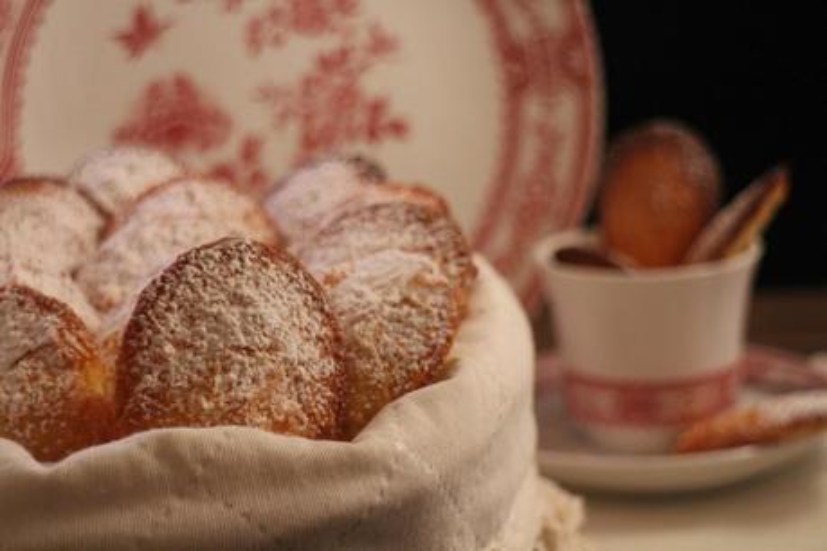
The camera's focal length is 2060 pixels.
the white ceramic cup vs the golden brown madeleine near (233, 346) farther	the white ceramic cup
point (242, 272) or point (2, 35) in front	point (242, 272)
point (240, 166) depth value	25in
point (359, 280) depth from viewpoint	19in
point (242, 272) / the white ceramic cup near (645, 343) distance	9in
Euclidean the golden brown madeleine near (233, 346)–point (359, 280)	2in
